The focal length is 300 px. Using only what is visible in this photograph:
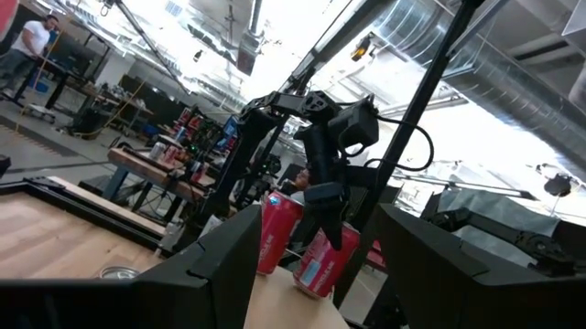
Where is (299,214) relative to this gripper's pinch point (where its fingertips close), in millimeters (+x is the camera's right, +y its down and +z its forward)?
(-3, 55, 355)

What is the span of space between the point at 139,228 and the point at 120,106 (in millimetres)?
5209

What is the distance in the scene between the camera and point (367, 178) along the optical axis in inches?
19.39

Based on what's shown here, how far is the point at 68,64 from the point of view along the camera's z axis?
483.8 centimetres

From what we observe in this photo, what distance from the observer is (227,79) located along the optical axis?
17.861 ft

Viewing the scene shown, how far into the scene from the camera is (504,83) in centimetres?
243.7

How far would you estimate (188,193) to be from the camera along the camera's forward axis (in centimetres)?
175.2

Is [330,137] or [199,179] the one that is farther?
[199,179]

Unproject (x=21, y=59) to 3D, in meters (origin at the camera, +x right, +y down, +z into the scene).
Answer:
(-4.316, -1.696, 4.637)

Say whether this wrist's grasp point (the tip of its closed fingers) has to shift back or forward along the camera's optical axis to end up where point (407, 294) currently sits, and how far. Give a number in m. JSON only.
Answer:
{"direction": "back", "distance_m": 0.027}

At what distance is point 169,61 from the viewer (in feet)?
17.368

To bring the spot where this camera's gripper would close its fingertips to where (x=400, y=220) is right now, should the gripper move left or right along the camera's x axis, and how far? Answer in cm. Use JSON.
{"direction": "right", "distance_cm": 2.2}

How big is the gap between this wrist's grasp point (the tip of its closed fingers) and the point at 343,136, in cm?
37.1

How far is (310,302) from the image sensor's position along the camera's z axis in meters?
0.441

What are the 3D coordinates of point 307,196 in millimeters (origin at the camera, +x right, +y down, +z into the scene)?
(18, 42, 435)

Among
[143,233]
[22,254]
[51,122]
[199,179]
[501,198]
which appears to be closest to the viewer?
[22,254]

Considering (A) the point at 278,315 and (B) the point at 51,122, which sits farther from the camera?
(B) the point at 51,122

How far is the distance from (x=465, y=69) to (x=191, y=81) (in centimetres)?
446.8

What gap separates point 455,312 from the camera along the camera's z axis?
0.063 metres

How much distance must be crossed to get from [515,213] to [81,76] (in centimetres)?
615.5

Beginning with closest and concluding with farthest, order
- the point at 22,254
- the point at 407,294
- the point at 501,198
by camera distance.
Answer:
1. the point at 407,294
2. the point at 22,254
3. the point at 501,198

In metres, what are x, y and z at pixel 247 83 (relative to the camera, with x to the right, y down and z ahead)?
(-0.872, -1.540, 5.459)

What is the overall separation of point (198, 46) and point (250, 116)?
5.337 m

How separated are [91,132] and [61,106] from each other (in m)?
0.598

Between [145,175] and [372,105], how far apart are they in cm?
156.7

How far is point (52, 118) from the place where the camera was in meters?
4.840

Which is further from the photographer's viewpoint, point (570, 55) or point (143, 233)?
point (570, 55)
